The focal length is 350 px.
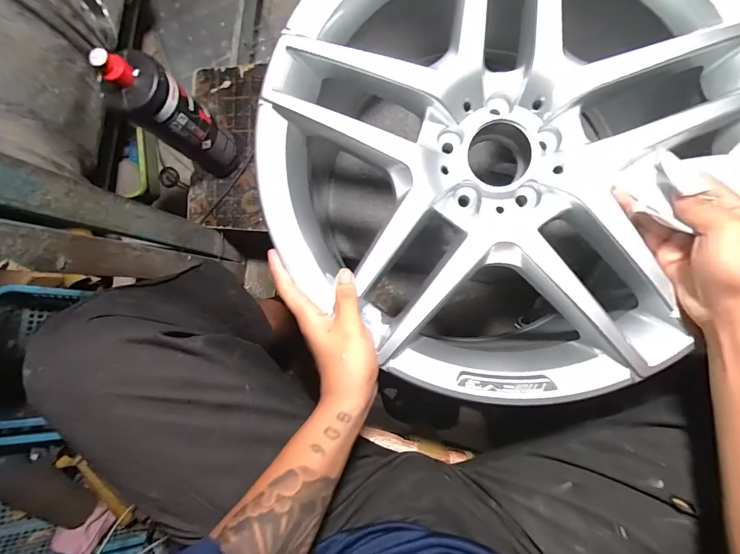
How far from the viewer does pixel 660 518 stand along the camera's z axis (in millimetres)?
318

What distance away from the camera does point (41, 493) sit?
0.67 m

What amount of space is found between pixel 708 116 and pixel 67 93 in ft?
2.66

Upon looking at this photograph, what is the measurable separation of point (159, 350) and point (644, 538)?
46.9 cm

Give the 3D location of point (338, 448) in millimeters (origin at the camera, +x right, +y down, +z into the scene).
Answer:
(-28, 149, 305)

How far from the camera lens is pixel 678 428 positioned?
1.112 ft

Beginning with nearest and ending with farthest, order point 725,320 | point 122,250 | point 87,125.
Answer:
point 725,320 < point 122,250 < point 87,125

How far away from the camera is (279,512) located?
0.29 m

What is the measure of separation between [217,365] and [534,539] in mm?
374

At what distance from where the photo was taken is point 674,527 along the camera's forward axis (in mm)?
309

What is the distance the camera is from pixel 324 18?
0.38 meters

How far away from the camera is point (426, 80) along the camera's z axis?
37.3 centimetres

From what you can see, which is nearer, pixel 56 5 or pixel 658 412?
pixel 658 412

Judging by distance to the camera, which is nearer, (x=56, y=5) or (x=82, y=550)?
(x=56, y=5)

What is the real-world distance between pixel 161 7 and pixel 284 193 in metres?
0.87

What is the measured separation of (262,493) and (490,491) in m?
0.27

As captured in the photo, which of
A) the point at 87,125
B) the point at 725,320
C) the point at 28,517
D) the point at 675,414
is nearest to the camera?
the point at 725,320

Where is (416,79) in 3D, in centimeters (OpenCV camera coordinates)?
(4.9, -21.1, 37.4)

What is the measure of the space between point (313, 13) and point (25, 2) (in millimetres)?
399

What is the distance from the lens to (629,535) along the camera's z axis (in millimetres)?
326

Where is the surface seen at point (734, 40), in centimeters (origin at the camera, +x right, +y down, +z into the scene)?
(34.8, -22.5, 33.5)

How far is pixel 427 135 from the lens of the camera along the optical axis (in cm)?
39.4
